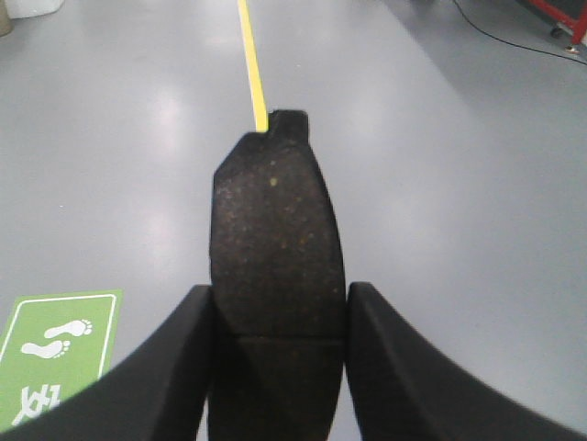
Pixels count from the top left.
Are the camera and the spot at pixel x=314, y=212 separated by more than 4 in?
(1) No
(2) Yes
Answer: (2)
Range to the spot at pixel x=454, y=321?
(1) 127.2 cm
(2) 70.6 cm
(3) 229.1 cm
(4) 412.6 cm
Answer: (1)
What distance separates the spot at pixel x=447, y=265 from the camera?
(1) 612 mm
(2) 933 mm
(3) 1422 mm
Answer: (3)
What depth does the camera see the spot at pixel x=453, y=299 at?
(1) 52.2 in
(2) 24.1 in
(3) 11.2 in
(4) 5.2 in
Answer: (1)
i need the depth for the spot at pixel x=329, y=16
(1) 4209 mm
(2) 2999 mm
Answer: (2)
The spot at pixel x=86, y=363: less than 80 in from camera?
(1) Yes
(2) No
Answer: (1)
